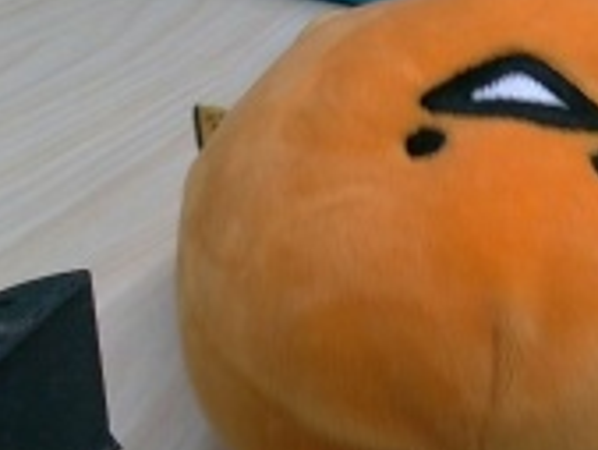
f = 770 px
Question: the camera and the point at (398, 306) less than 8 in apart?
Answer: yes

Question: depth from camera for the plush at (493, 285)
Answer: 3.9 in

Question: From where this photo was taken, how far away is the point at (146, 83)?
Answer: 12.2 in

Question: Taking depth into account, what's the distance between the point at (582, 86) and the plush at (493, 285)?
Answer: 1.2 in

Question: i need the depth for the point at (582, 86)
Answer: 4.1 in

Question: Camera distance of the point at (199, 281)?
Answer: 4.5 in

